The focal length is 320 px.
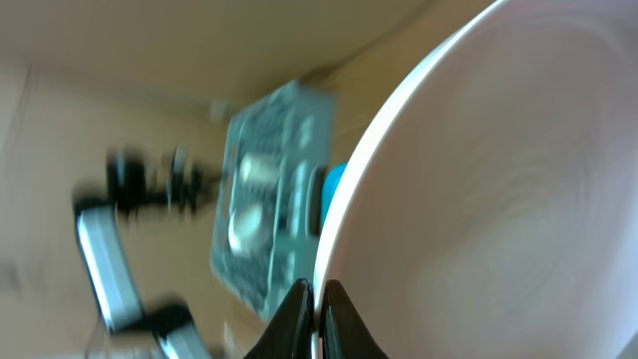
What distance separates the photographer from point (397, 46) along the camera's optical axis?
587mm

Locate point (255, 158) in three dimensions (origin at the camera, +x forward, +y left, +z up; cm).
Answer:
(83.0, 15.4, 5.1)

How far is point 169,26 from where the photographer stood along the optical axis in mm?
621

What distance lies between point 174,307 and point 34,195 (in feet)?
2.153

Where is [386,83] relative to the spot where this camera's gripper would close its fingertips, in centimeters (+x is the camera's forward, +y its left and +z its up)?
(50.4, -13.1, 21.1)

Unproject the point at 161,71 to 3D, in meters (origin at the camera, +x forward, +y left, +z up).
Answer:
(0.839, 0.402, 0.279)

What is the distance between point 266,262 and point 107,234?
0.304m

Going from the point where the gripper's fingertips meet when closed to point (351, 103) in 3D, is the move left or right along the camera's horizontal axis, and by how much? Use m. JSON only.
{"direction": "right", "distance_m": 0.076}

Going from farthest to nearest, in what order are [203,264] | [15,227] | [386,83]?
[203,264], [15,227], [386,83]

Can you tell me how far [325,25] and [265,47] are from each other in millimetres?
153

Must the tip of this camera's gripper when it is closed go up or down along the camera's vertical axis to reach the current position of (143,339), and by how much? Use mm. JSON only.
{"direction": "down", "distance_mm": 239}

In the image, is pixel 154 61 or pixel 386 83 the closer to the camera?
pixel 386 83

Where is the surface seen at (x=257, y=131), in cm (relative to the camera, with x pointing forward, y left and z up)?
(87.9, 15.8, 12.7)

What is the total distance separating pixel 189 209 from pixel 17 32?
525 mm

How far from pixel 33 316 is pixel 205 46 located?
88.9cm

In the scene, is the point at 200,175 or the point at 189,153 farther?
the point at 189,153

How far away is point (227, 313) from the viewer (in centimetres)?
116.0

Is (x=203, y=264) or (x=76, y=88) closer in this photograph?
(x=76, y=88)

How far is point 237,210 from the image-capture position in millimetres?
816

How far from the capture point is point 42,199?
0.909 m

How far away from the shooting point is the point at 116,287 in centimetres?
53.7

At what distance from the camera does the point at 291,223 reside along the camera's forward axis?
665 millimetres

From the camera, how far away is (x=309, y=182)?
0.687m

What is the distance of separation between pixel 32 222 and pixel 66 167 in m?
0.175

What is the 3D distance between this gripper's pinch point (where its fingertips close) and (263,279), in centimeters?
63.2

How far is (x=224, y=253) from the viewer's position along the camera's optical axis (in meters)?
0.947

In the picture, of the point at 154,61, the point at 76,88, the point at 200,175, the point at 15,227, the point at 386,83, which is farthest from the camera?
the point at 76,88
